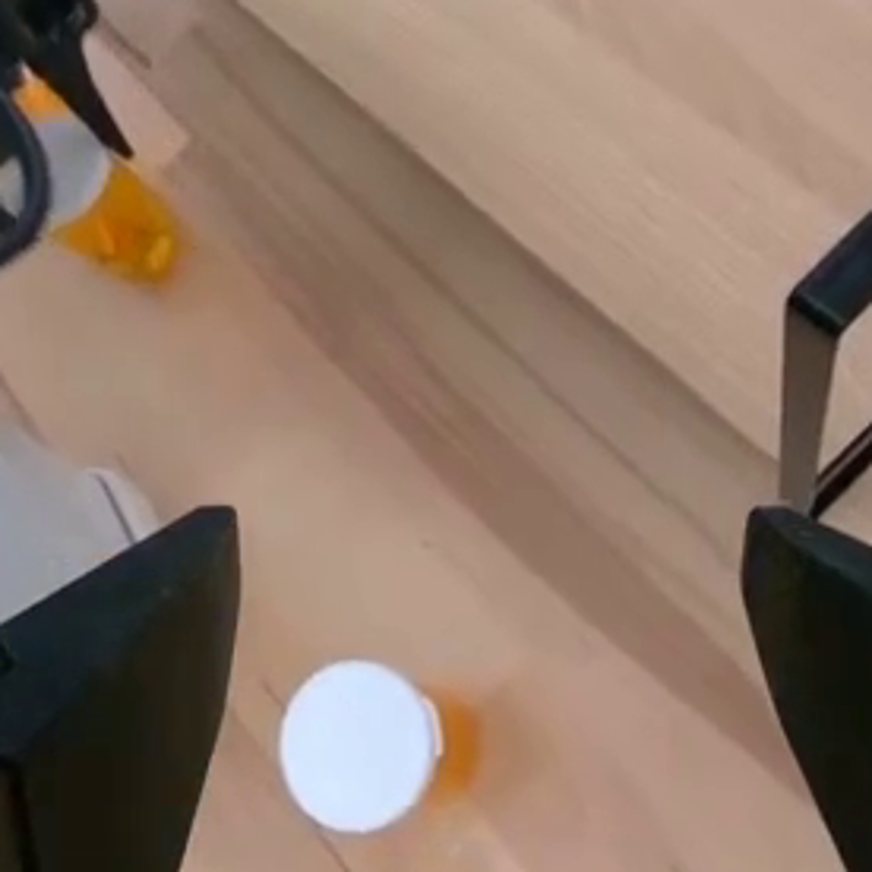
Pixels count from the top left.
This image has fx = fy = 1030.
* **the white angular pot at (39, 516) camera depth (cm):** 30.7
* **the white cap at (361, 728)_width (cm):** 4.5
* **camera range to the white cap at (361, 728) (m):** 0.285
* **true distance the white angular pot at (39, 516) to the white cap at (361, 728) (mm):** 114
